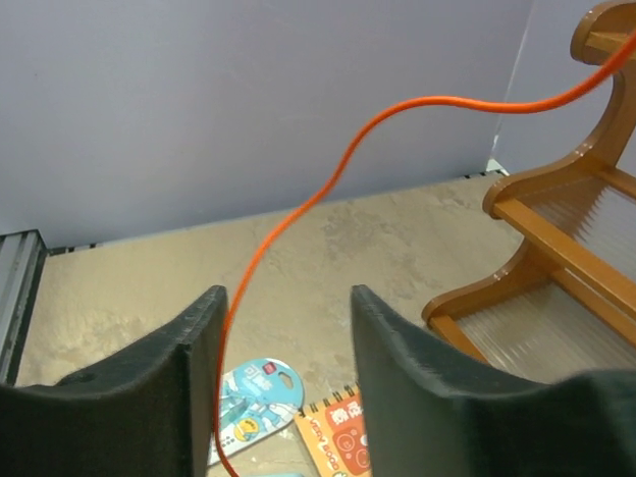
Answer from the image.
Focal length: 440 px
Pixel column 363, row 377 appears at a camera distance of 12.1cm.
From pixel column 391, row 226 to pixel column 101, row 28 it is 43.5cm.
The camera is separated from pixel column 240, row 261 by 57.2cm.
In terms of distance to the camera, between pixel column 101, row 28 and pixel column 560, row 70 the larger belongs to pixel column 560, row 70.
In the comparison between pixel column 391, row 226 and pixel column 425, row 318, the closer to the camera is pixel column 425, row 318.
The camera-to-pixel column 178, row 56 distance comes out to 53.0cm.
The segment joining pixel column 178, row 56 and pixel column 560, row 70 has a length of 49.7cm.
